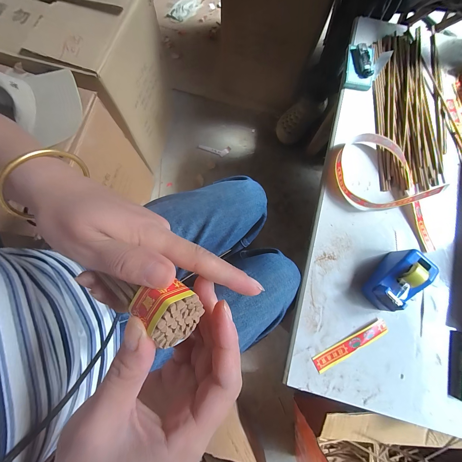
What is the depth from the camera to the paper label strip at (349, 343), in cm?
36.5
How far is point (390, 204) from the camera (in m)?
0.403
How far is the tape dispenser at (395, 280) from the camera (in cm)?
36.3
